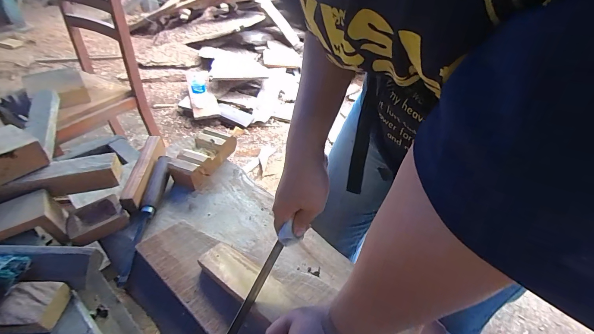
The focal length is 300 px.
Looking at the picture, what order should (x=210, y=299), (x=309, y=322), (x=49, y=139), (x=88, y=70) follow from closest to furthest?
(x=309, y=322), (x=210, y=299), (x=49, y=139), (x=88, y=70)

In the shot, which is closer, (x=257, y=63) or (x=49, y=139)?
(x=49, y=139)

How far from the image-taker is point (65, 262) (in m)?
0.379

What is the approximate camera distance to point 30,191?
462mm

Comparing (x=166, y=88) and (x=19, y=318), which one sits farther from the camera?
(x=166, y=88)

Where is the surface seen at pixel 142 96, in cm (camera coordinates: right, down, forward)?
(-69.0, -31.6, 131.8)

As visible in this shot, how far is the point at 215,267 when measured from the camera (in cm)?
42.1

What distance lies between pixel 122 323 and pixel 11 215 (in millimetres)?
229

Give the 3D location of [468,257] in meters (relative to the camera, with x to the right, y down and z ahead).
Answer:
(0.091, 0.048, 0.158)

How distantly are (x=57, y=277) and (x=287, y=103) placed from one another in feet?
6.407

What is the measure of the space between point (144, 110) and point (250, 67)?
1200 millimetres

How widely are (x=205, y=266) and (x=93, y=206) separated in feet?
0.800

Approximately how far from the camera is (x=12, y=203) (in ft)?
1.461

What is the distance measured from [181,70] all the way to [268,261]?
8.261ft

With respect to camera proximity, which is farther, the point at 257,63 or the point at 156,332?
the point at 257,63

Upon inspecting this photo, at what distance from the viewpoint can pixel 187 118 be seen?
6.615 feet

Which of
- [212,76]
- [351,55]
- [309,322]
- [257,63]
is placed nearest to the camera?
[351,55]

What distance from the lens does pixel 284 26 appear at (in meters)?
2.674

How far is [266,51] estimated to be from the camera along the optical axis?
8.424 ft

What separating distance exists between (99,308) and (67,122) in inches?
38.54

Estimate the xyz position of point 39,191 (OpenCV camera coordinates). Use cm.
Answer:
(-40.5, 3.8, 46.4)

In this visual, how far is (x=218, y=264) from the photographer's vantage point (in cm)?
42.5

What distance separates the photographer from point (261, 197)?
0.573m
